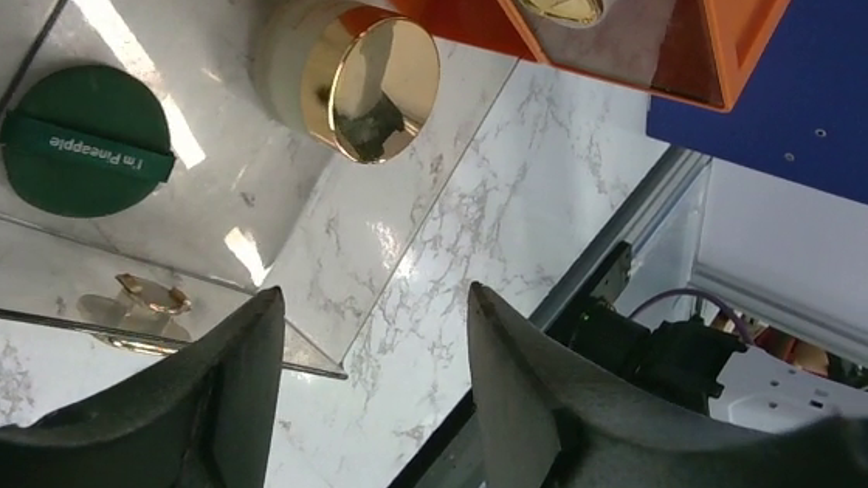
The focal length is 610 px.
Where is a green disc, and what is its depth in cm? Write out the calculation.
Pixel: (87, 151)
Opposite edges: (5, 162), (165, 122)
Apparent span = √((165 − 5)² + (162 − 122)²) = 165 px
Physical span ≈ 5.0 cm
Depth = focal length × physical span / apparent span = 610 × 5.0 / 165 = 18.5 cm
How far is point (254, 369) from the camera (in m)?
0.113
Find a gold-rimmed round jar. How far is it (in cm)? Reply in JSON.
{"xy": [346, 70], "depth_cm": 20.4}
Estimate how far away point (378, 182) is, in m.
0.319
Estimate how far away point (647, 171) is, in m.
0.602
